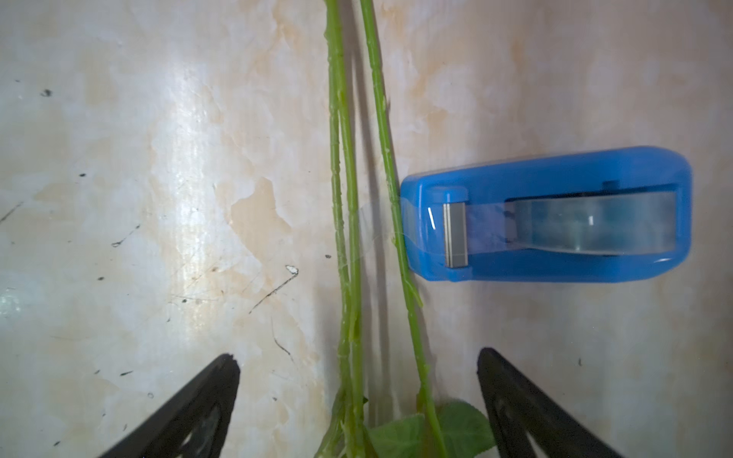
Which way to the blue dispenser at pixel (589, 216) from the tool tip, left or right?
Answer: Right.
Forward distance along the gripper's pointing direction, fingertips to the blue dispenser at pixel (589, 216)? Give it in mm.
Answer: 25mm.
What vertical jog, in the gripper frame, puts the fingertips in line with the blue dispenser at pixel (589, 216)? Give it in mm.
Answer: Up: 46mm.
